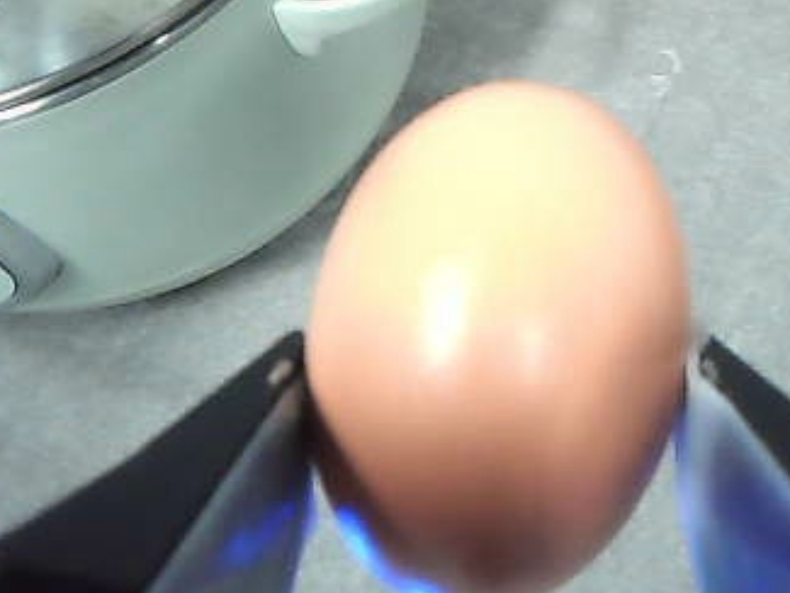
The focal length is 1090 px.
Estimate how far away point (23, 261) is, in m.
0.317
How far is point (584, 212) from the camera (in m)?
0.110
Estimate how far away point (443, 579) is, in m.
0.106
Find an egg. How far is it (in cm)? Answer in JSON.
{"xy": [501, 322], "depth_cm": 10.3}
